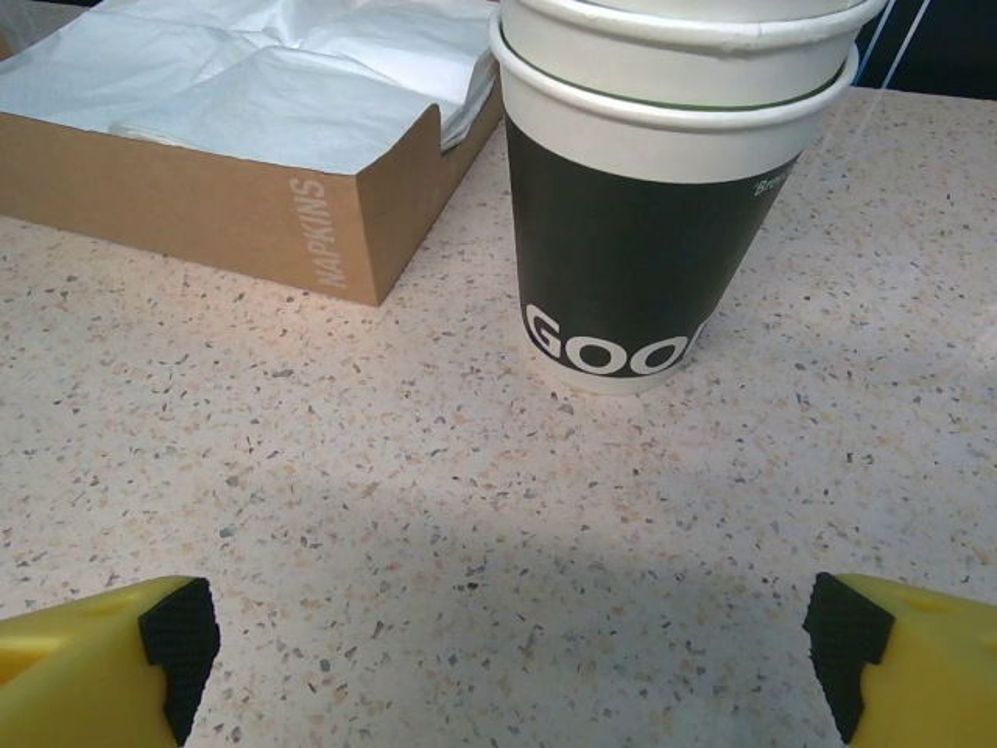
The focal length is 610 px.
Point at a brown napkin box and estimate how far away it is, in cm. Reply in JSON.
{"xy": [236, 204], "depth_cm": 22.0}
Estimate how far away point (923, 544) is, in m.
0.182
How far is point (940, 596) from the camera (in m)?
0.080
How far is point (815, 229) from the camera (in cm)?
27.8
